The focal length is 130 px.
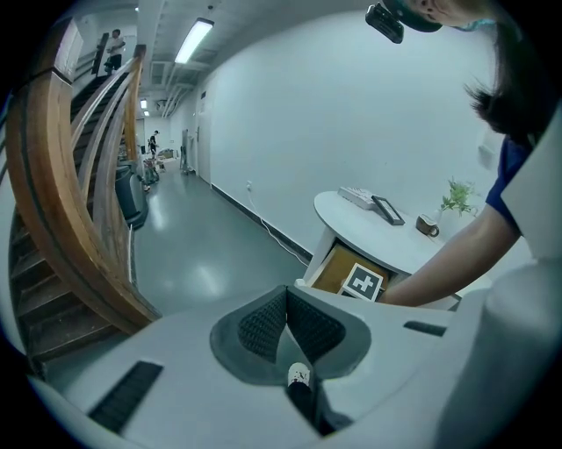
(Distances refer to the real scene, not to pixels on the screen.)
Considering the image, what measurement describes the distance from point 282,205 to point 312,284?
3.248 feet

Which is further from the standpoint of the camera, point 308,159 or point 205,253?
point 205,253

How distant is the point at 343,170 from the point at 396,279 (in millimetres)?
690

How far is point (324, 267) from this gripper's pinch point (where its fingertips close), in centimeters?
30.2

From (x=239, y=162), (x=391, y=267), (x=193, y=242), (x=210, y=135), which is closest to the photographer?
(x=391, y=267)

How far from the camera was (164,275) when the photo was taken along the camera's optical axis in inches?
30.69

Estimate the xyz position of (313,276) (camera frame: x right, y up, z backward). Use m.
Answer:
(0.082, -0.149, -0.344)

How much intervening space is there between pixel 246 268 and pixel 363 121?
1.341m

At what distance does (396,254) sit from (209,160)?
2.703 m

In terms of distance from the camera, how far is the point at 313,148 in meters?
0.866

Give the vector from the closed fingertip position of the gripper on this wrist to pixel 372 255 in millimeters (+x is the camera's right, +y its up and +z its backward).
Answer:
(198, -23, -157)

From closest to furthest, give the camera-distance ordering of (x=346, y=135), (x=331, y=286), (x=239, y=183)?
1. (x=331, y=286)
2. (x=346, y=135)
3. (x=239, y=183)

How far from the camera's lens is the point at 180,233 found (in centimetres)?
119.1

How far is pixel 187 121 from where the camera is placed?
98.76 inches

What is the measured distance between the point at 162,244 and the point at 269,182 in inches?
48.12

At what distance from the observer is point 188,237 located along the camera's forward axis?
1.187 m

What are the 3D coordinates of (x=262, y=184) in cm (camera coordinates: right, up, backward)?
(-20.9, 39.7, -133.9)

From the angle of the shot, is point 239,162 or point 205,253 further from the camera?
point 239,162

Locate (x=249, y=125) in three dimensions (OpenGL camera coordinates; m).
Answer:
(-0.350, 1.022, -1.193)

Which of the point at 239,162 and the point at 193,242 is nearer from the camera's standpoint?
the point at 193,242

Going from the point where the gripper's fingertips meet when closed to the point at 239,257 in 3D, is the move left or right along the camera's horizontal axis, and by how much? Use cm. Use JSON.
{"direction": "left", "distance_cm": 40.5}

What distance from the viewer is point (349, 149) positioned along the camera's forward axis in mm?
712

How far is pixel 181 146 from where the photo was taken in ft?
8.178

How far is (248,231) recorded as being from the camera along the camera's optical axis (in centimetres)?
145.4

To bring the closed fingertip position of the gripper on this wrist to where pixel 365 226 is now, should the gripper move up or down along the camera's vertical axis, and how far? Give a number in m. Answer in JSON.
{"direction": "up", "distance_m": 0.041}

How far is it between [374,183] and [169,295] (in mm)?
1522

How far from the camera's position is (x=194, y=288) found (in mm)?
798
